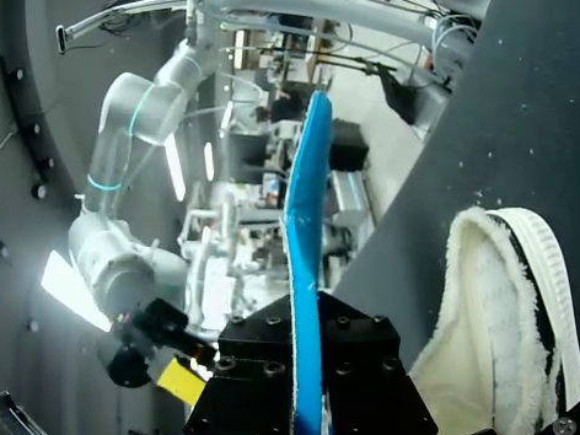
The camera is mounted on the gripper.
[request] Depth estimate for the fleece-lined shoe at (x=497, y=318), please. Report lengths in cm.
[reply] 13.6 centimeters.
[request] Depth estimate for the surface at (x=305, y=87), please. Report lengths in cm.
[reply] 414.5 centimeters.
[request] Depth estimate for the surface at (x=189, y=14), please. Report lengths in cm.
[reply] 55.0 centimeters.
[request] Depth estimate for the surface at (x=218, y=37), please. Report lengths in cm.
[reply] 70.7 centimeters.
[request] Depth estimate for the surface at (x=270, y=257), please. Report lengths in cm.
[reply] 421.9 centimeters.
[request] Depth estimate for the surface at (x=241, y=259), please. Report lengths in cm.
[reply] 422.1 centimeters.
